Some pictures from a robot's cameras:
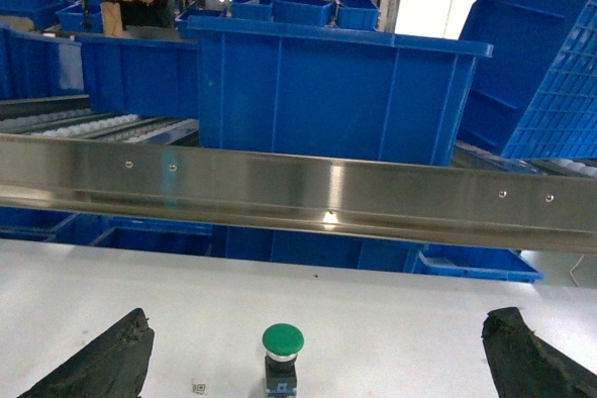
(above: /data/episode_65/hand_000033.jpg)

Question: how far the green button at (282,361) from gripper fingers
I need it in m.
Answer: 0.283 m

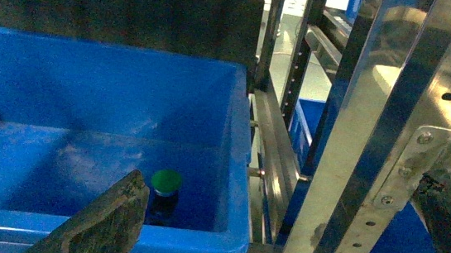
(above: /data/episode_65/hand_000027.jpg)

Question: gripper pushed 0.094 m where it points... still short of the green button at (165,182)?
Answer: Yes

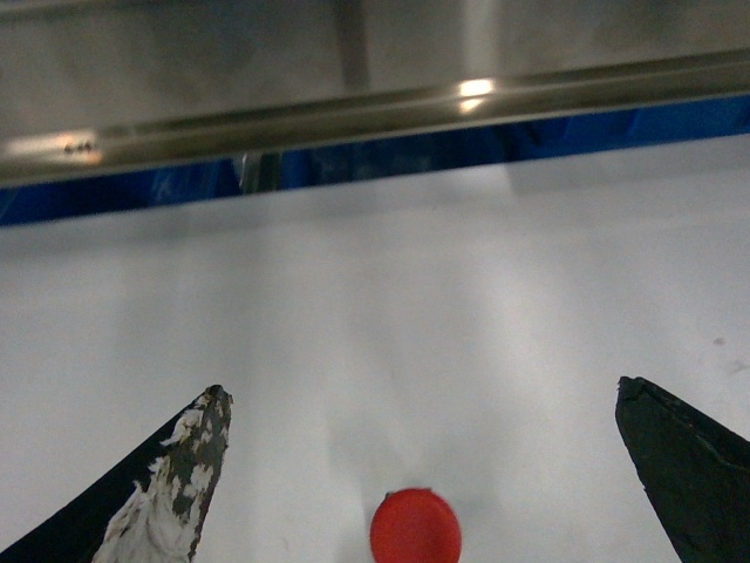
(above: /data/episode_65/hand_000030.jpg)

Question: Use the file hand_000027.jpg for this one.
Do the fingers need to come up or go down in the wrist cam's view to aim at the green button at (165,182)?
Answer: Down

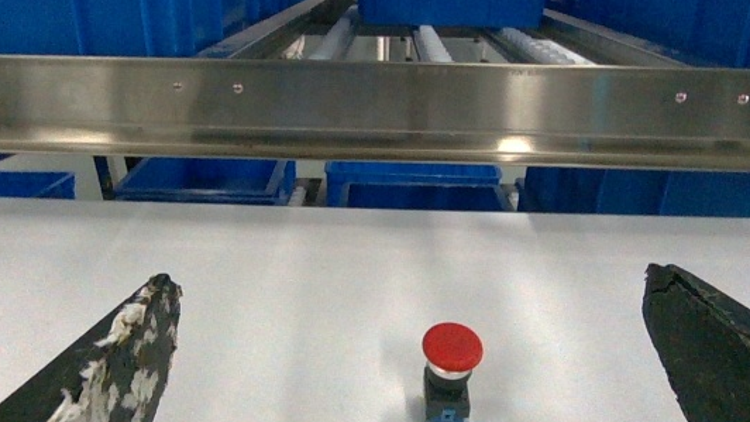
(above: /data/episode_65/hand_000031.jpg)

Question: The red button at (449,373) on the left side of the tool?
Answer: No

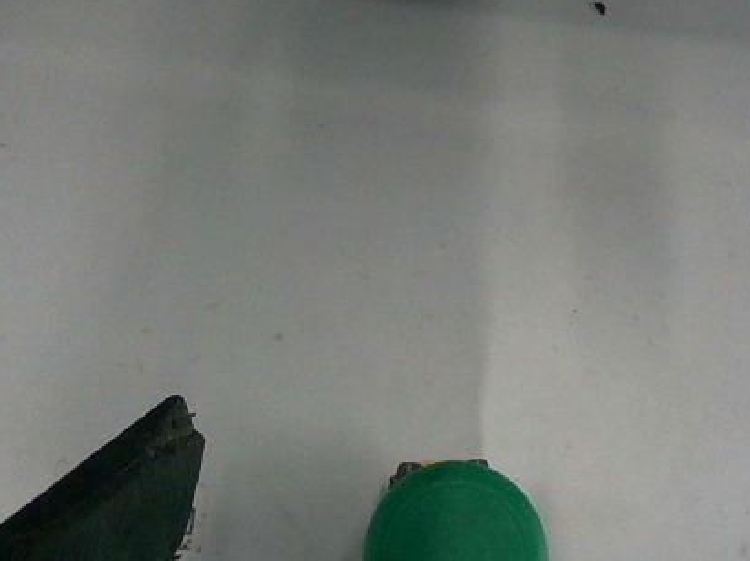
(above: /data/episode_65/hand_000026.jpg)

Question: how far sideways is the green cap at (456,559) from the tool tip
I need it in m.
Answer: Left by 0.005 m

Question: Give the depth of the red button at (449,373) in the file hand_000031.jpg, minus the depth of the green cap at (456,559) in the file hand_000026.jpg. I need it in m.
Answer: 0.209 m

